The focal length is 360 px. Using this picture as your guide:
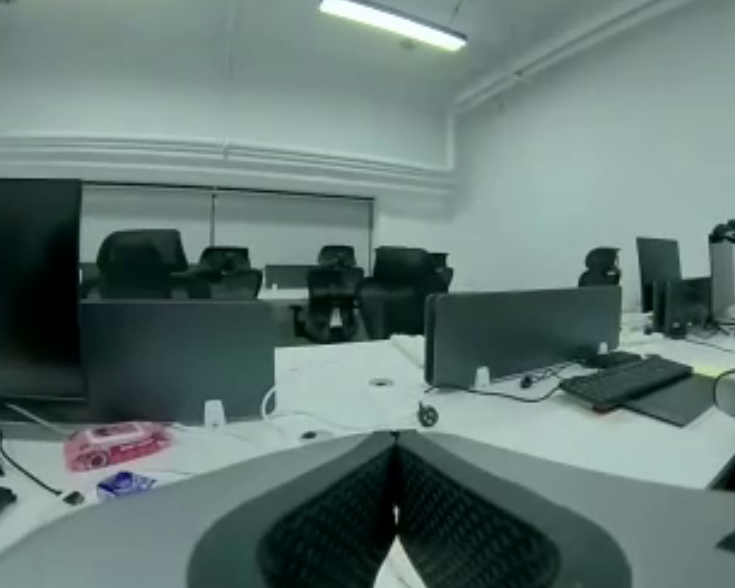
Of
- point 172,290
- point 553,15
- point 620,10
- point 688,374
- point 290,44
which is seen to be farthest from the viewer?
point 290,44

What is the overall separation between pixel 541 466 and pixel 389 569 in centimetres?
38.7

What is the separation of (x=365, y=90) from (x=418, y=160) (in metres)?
0.917

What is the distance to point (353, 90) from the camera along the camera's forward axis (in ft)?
10.716

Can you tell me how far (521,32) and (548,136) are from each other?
107.9 centimetres

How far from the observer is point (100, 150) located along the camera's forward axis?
2590mm

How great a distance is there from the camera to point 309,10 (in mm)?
2597

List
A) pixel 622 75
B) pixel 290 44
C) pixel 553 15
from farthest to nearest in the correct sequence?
1. pixel 290 44
2. pixel 553 15
3. pixel 622 75

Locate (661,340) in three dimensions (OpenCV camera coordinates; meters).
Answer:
(1.164, 0.215, 1.204)

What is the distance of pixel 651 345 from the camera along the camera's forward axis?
1156 millimetres

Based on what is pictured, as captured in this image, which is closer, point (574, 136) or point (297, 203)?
point (574, 136)

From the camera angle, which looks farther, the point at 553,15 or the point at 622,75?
the point at 553,15

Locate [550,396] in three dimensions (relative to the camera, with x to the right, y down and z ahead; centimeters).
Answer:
(44.5, 26.0, 82.6)

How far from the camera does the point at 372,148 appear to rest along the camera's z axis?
3.465 m

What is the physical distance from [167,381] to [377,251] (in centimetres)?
123.0

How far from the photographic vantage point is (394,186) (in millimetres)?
3617

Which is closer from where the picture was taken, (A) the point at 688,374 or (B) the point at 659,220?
(A) the point at 688,374

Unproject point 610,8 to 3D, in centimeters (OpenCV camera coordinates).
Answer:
(173.6, -202.1, 181.2)

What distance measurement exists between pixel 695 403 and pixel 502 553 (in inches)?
37.35

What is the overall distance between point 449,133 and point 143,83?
3.083 m

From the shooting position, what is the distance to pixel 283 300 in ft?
10.404

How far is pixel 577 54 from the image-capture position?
233.0 cm

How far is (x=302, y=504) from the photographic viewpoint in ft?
0.228
